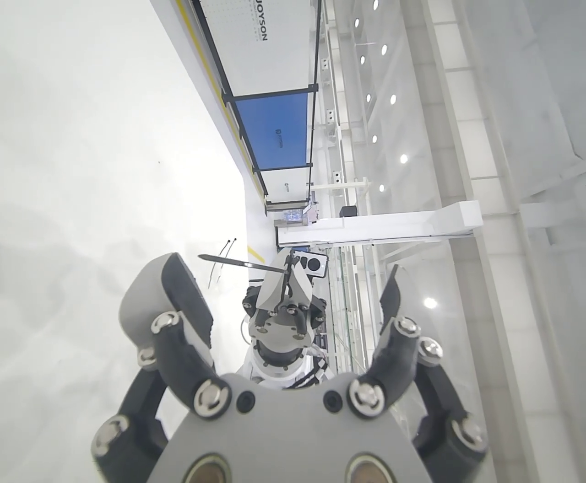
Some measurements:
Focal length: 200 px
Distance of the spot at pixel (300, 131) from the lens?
~2.05 metres

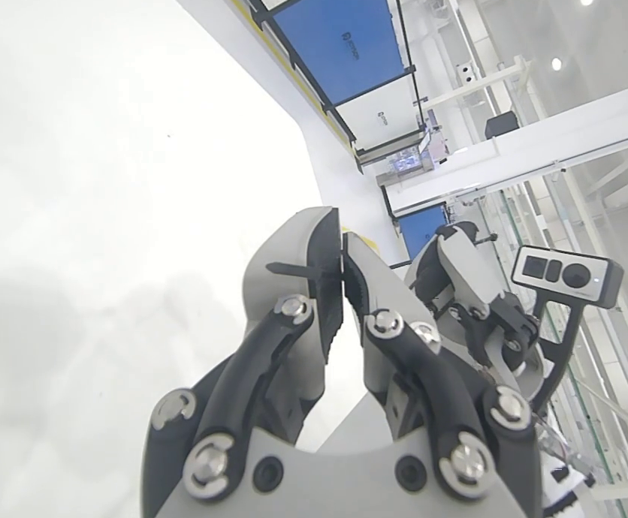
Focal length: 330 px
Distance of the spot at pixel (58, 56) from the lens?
~0.24 metres

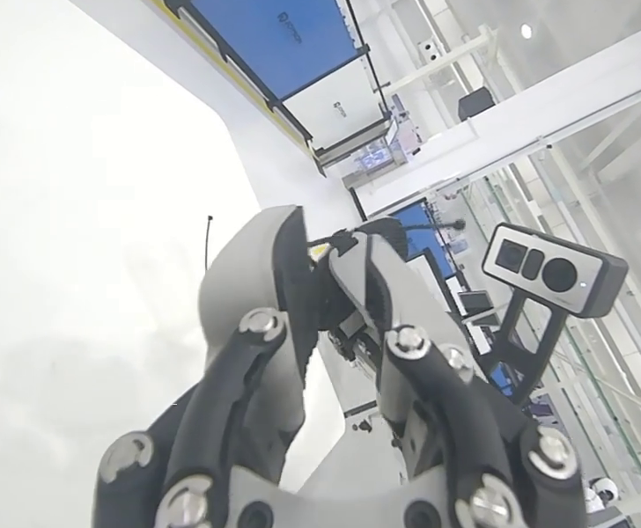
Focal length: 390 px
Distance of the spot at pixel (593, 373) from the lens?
~4.29 metres

